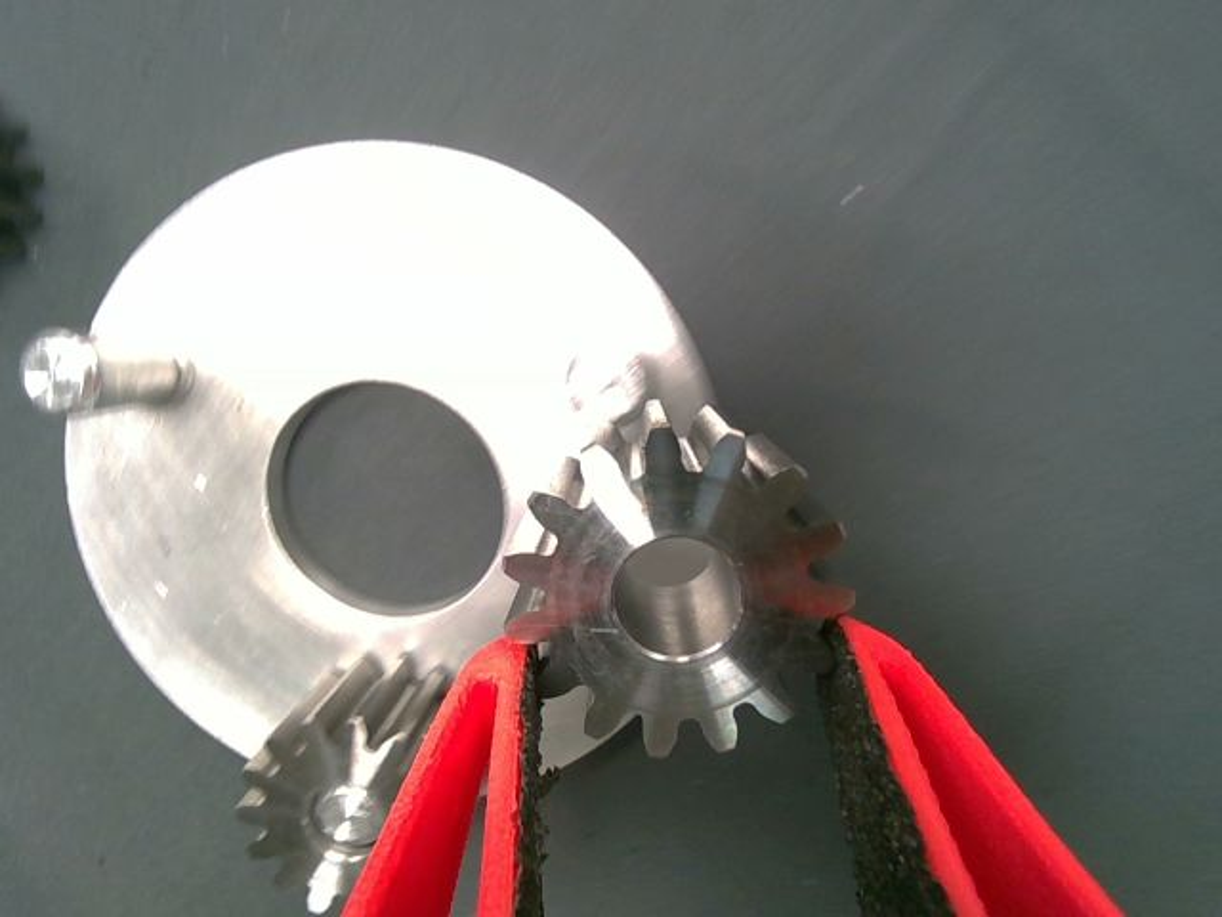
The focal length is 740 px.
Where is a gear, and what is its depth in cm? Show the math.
Position in the image: (680, 539)
Opposite edges: (580, 457), (786, 718)
Span in pixels = sqrt((786 - 580)^2 + (718 - 457)^2) = 333 px
Physical span ≈ 4.1 cm
Distance = focal length * physical span / span in pixels = 740 * 4.1 / 333 = 9.1 cm
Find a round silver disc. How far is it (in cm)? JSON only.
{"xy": [413, 266], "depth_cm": 13.9}
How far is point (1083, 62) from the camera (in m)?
0.133
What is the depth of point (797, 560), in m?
0.085
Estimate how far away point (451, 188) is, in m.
0.136
